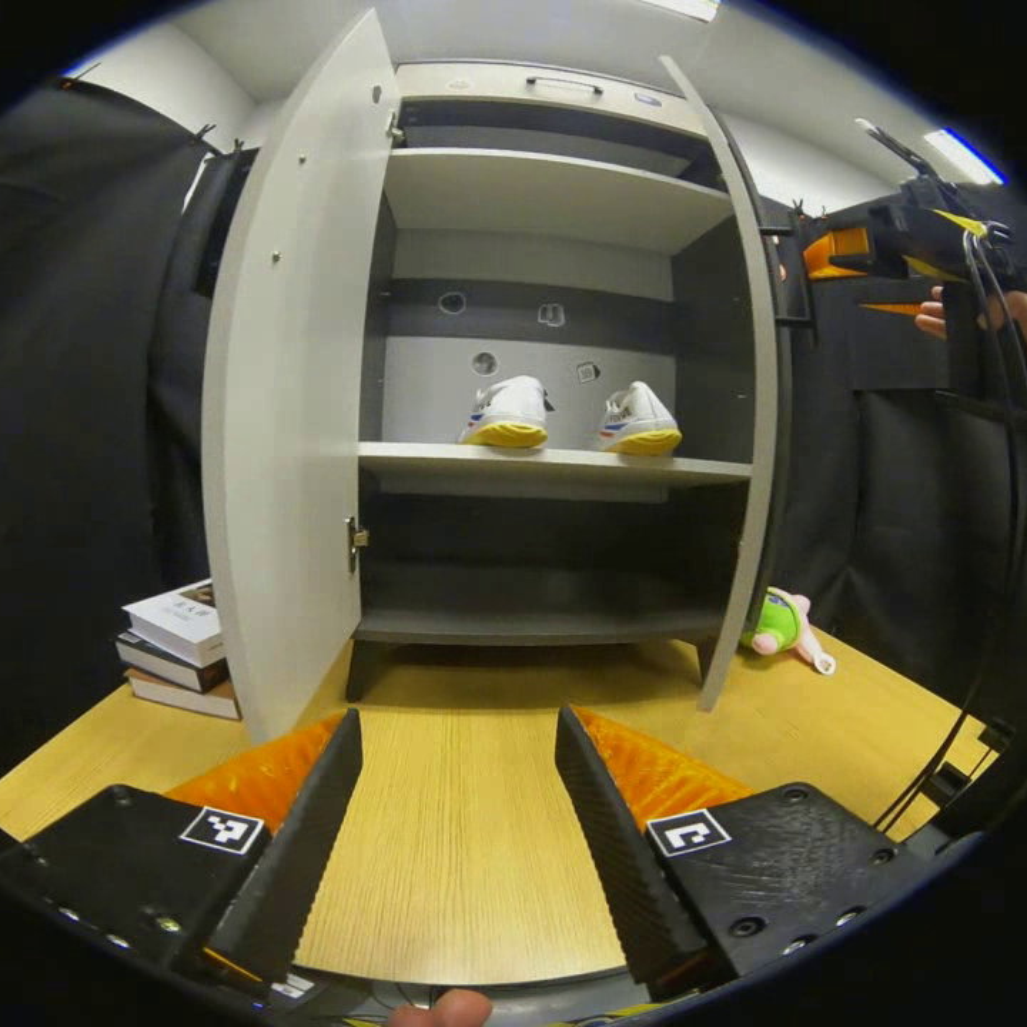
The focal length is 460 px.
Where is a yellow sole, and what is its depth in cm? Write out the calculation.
Location: (519, 437)
Edges: (472, 435), (545, 435)
Size in pixels = 545 - 472 = 73 px
True size ≈ 7.1 cm
Distance from the camera = focal length * true size / size in pixels = 460 * 7.1 / 73 = 44.7 cm
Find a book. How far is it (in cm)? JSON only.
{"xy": [216, 703], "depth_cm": 43.6}
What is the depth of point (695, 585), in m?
0.621
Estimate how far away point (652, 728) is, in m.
0.468
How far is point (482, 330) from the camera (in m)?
0.677
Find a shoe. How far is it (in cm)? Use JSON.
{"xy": [641, 432], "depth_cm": 43.2}
